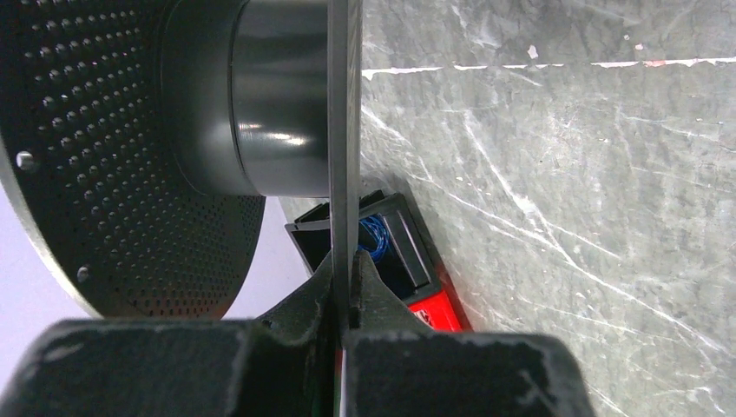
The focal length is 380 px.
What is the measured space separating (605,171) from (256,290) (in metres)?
0.600

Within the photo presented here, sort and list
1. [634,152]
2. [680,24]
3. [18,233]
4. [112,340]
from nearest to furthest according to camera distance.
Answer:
[112,340], [680,24], [634,152], [18,233]

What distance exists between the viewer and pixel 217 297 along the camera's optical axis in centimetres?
17.3

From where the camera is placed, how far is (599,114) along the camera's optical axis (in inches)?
9.52

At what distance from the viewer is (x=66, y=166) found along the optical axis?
11.5cm

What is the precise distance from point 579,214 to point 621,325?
0.107 meters

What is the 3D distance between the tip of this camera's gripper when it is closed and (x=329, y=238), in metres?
0.374

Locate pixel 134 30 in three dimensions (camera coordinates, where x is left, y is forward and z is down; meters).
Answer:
(0.086, 0.136, -0.066)

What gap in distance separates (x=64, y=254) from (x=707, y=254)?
1.105 feet

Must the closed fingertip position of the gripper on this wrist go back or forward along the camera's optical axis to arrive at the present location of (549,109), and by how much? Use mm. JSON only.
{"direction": "forward", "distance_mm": 113}

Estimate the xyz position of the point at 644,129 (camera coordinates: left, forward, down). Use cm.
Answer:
(-17.1, 22.9, -5.0)

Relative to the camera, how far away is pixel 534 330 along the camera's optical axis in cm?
38.3

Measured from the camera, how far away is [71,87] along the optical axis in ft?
0.382

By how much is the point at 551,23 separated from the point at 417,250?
0.240 meters

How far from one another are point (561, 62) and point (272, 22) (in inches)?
7.55

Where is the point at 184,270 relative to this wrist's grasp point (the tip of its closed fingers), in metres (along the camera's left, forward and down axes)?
(0.071, 0.007, 0.008)

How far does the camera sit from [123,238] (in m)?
0.132

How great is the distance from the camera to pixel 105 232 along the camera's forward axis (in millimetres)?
125

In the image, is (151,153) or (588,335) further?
(588,335)

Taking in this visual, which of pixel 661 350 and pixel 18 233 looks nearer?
pixel 661 350

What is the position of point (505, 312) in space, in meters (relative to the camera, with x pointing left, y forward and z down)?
(-0.148, 0.400, 0.108)

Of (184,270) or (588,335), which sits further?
(588,335)

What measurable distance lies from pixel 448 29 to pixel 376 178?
0.192 meters

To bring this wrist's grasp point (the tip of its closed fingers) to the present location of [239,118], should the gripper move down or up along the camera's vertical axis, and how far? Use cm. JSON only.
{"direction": "up", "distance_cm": 5.4}

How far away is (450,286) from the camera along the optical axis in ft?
1.453

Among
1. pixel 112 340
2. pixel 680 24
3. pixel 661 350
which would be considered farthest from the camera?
pixel 661 350

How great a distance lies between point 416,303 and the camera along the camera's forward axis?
41.2 centimetres
